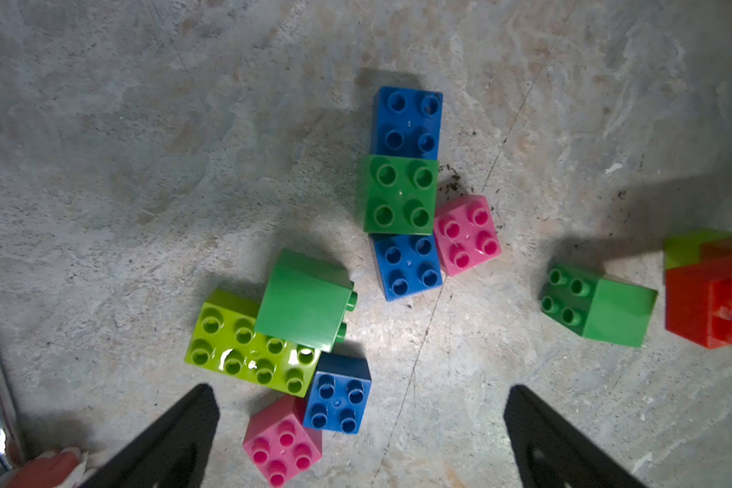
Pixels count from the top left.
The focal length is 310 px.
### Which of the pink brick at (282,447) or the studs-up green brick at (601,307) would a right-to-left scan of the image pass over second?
the pink brick

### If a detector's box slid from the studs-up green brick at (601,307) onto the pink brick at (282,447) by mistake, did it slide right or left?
left

